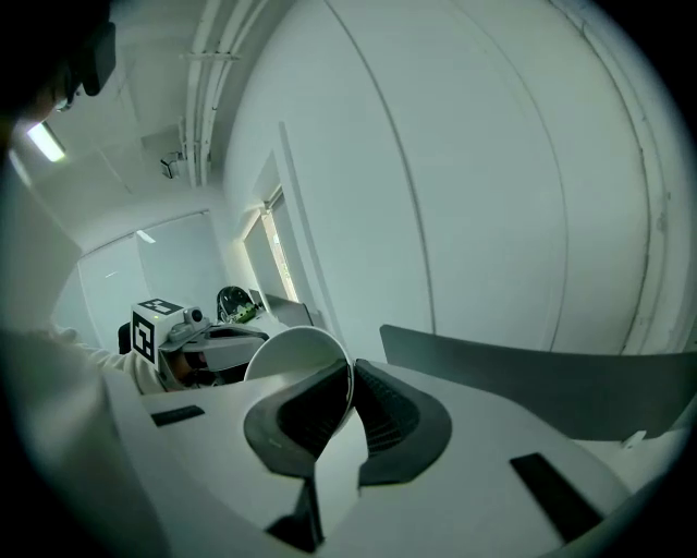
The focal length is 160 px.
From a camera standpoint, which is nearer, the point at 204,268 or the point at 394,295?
the point at 394,295

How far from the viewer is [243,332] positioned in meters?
0.192

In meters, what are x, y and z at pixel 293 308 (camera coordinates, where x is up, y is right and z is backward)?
(-0.141, -0.314, -0.841)

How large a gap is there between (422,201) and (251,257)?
248.5cm

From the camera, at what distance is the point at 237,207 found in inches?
56.35

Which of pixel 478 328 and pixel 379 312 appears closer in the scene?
pixel 478 328

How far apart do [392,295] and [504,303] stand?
0.297 metres

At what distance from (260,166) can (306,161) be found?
508 millimetres

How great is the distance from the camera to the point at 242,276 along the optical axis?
2287 mm

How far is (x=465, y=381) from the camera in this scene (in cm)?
27.7

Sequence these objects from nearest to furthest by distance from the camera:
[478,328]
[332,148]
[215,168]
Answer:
[478,328] → [332,148] → [215,168]

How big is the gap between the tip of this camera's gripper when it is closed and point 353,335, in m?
0.626

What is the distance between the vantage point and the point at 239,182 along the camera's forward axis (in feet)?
3.953

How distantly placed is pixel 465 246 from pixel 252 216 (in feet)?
5.891

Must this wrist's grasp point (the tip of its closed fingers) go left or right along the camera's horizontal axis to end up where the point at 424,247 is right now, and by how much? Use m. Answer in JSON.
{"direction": "right", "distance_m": 0.181}

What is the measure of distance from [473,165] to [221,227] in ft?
9.612

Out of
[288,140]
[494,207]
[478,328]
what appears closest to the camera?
[494,207]

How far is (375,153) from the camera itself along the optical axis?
1.191ft

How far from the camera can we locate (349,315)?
67.8 centimetres

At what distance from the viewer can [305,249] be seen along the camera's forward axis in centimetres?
69.4

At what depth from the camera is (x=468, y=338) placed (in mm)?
361

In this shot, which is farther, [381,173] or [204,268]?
[204,268]

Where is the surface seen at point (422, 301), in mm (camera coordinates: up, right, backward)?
(-51, 189, -427)

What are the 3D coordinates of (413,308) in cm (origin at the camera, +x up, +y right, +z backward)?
(-7.6, 17.5, -45.4)

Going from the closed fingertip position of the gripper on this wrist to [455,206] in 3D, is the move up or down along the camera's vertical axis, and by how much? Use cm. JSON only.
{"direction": "up", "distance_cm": 21.3}

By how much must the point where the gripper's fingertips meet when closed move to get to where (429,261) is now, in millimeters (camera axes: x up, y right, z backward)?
(105, 195, -271)

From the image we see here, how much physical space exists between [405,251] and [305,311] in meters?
0.518
